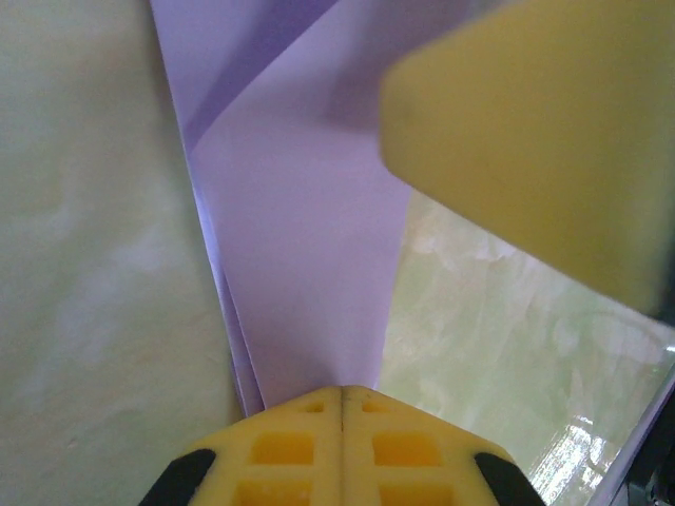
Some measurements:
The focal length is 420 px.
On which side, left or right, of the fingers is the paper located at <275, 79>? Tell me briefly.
Left, as far as I can tell.
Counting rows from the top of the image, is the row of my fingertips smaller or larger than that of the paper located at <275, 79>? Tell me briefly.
The row number is larger for the fingertips.
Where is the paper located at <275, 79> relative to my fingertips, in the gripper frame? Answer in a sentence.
Move 0.5 inches to the left, 2.5 inches up and 0.4 inches forward.
